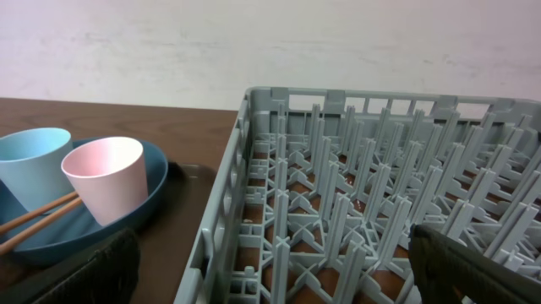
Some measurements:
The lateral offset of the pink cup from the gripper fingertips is one hundred eighty-seven millimetres left.
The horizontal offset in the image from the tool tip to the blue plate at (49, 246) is one hundred eighty-seven millimetres left.
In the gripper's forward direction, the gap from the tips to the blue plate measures one hundred four millimetres.
